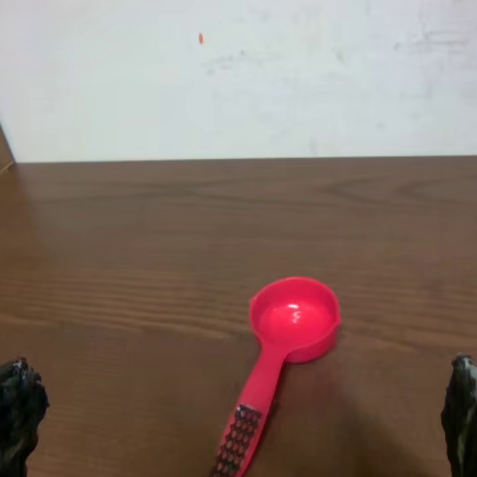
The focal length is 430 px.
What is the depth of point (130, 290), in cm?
39.2
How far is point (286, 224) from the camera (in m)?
0.463
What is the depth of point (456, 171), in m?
0.528
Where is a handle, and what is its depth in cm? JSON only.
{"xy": [241, 432], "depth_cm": 24.7}
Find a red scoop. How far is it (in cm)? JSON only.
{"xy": [294, 317], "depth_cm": 32.6}
